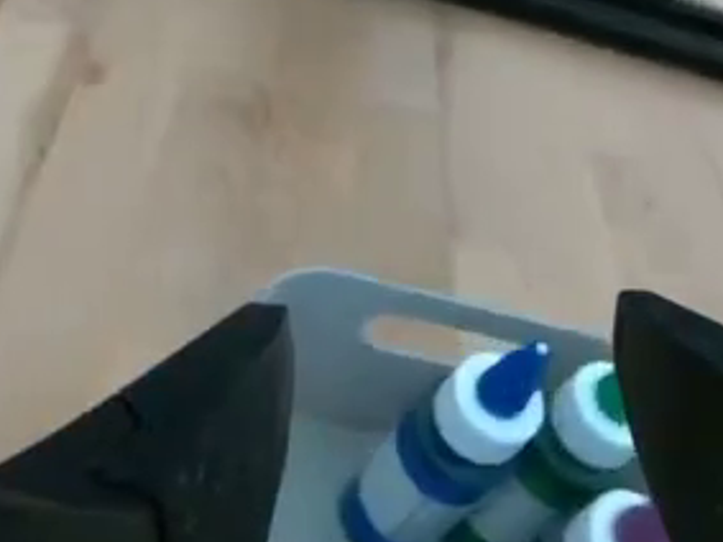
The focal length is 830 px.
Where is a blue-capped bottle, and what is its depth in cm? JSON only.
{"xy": [456, 443], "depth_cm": 21.9}
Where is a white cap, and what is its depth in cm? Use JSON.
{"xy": [591, 430], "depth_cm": 22.0}
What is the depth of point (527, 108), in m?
0.49
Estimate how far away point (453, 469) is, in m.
0.23
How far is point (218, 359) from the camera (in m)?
0.08
